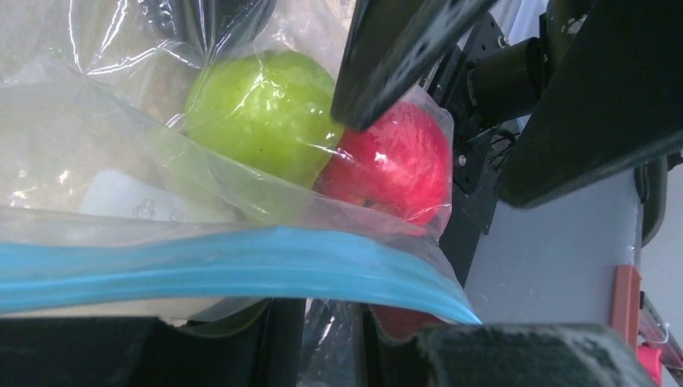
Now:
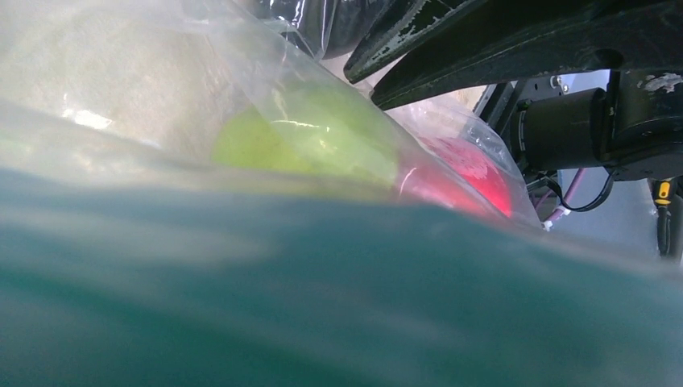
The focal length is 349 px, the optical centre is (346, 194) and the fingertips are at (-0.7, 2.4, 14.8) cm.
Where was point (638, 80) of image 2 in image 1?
[561, 25]
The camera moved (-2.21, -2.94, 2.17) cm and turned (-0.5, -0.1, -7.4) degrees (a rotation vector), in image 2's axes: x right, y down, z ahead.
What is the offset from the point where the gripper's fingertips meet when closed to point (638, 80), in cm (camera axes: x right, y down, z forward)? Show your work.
In image 1: (561, 25)
Lens distortion: small
Without the rotation = (561, 25) rotated by (0.5, 0.1, 7.4) degrees = (583, 50)
Disparity in x = 583 - 638 = -55 px
Pixels from centre = 583 - 346 = 237 px
Depth = (focal length * move right - pixels from centre * move ahead) / disparity = (349 * (-2.21) - 237 * 2.17) / (-55) = (-771.29 - 514.29) / (-55) = -1285.58 / (-55) = 23.4 cm
Right of the camera ~ 19.9 cm
Down from the camera ~ -7.8 cm
From the fingertips = (right, down, depth) - fingertips = (19.9, -7.8, 23.4) - (-0.7, 2.4, 14.8) = (20.6, -10.2, 8.6) cm
Would closing now pinch that exact spot? no
